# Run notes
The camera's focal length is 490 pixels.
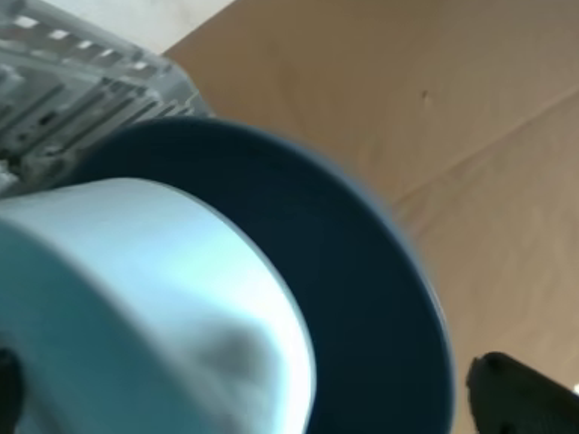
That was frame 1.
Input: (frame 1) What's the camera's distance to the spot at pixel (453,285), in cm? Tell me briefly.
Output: Close to 81.6 centimetres.
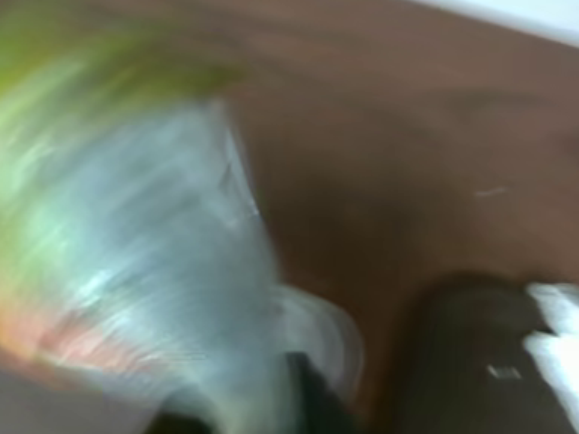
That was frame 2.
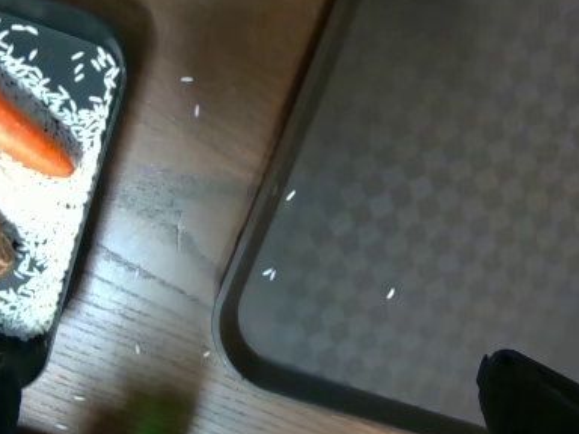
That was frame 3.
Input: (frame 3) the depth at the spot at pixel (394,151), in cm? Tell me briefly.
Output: It's 27.8 centimetres away.
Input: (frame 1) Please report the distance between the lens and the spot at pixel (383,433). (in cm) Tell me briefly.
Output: Roughly 19.9 centimetres from the viewpoint.
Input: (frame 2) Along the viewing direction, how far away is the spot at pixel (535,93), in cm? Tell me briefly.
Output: I'd say 36.5 centimetres.
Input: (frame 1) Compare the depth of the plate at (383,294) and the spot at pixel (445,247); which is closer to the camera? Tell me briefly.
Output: The plate at (383,294) is nearer.
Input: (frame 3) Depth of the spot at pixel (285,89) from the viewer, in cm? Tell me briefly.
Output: It's roughly 26.0 centimetres from the lens.
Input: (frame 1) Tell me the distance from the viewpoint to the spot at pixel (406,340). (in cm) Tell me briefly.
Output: It's 18.9 centimetres away.
